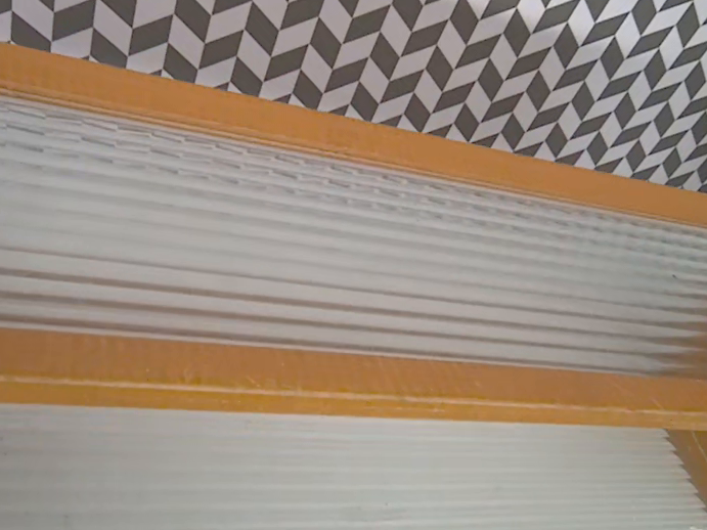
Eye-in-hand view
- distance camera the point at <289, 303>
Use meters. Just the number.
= 0.249
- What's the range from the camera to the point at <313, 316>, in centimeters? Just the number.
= 25.0
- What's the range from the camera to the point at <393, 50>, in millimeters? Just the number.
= 545
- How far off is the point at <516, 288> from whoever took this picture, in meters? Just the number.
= 0.311
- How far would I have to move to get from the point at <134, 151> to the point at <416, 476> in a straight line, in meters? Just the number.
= 0.243
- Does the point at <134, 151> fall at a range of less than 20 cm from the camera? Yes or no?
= No.
